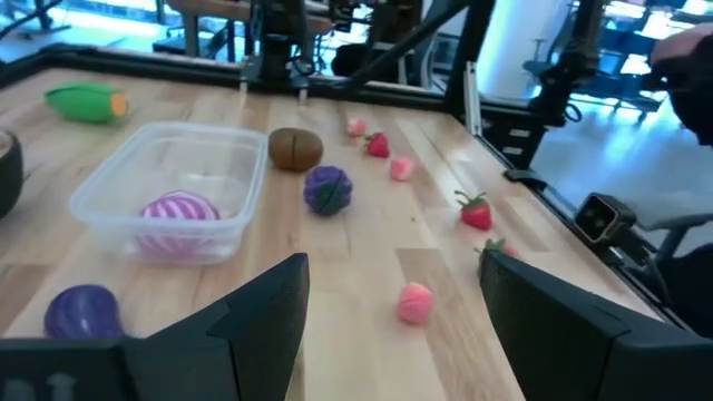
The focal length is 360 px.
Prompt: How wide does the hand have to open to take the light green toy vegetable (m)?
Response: 0.047

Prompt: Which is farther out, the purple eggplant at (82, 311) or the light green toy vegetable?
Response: light green toy vegetable

